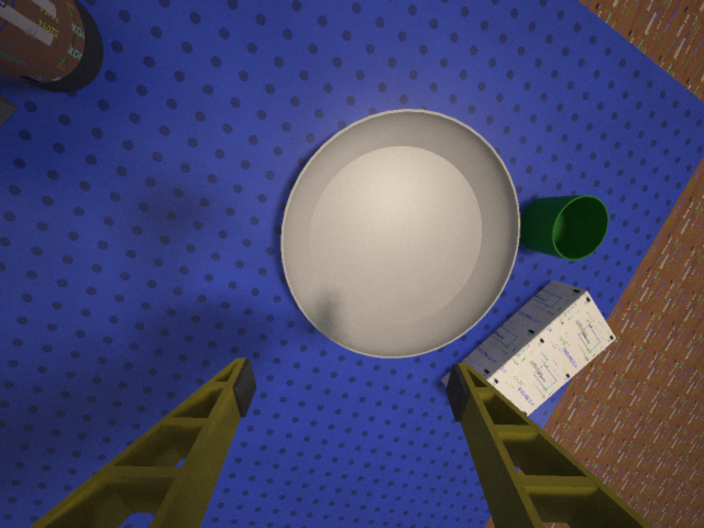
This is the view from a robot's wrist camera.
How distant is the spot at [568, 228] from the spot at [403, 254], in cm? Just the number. 16.2
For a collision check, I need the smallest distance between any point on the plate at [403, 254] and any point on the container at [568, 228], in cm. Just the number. 1.8
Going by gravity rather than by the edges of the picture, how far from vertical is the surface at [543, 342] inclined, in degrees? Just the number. 90
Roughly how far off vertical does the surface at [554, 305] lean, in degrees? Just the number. 0
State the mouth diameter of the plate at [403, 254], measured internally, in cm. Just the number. 19.1
